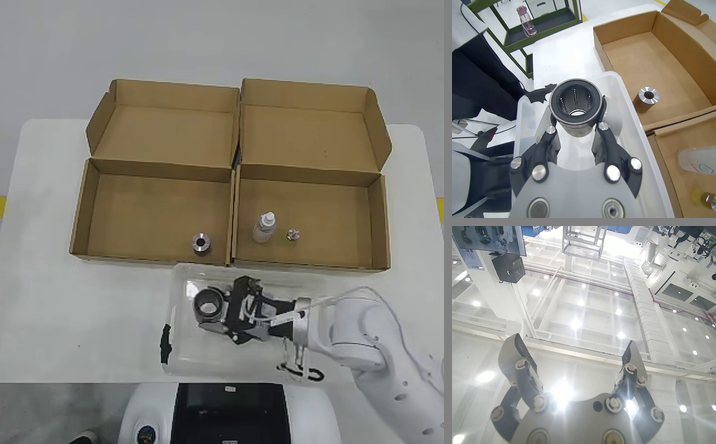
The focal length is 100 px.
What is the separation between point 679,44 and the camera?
0.234m

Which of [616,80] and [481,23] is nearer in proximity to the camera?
[616,80]

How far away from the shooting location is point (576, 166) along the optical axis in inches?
8.25

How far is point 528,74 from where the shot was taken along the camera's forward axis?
104.8cm

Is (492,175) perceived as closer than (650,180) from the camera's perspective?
No

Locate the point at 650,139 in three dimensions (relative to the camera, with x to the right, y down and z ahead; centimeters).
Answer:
(11.2, 5.5, 15.0)

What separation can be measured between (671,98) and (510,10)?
13.332 ft

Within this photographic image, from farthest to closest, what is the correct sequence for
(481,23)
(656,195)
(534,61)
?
(481,23)
(534,61)
(656,195)

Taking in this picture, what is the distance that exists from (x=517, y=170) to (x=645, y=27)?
466 millimetres

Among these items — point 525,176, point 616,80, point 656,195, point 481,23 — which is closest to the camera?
point 525,176

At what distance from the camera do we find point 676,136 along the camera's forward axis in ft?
0.604

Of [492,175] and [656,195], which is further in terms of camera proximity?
[492,175]

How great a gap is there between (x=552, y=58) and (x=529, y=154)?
1.239 ft

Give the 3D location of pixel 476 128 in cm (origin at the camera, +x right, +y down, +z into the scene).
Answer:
(-115.8, 26.1, 104.6)

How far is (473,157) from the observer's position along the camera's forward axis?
404 millimetres

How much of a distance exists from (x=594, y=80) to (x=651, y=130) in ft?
0.416

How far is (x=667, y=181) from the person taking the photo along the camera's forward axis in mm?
124

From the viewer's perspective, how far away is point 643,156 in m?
0.123

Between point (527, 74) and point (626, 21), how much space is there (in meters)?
1.037

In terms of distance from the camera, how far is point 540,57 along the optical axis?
0.398 meters

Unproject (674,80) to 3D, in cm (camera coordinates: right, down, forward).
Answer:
(24.2, -6.1, 23.1)

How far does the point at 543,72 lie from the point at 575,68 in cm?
12.2

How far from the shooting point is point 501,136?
0.549 m
